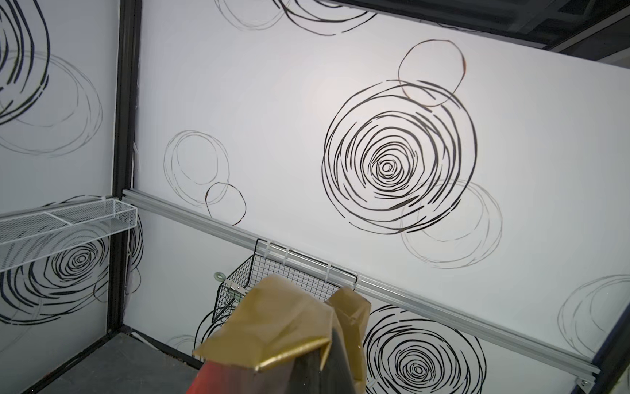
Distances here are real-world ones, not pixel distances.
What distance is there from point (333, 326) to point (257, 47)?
61.3 centimetres

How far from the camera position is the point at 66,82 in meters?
0.533

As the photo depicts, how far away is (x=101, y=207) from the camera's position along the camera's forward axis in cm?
62.6

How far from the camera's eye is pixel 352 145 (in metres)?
0.552

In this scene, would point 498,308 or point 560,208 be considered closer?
point 560,208

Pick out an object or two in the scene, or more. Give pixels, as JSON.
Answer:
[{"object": "white mesh shelf", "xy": [51, 228]}, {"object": "black wire basket", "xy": [304, 280]}, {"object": "large gold snack packet", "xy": [275, 326]}]

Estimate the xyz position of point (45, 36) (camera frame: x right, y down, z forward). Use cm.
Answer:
(-52.2, -29.1, 48.7)

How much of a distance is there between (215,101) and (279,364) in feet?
2.121

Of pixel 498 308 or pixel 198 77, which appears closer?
pixel 498 308

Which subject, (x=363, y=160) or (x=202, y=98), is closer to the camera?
(x=363, y=160)

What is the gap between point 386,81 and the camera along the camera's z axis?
20.15 inches

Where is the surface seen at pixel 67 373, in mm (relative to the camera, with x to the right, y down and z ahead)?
(-623, 417, 614)

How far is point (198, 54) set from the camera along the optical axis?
0.601 m

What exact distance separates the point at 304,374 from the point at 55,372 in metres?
0.985

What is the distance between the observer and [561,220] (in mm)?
478

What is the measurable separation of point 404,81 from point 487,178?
0.824 feet

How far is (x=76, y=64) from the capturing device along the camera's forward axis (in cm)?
54.3

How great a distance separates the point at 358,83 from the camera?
52.6 centimetres
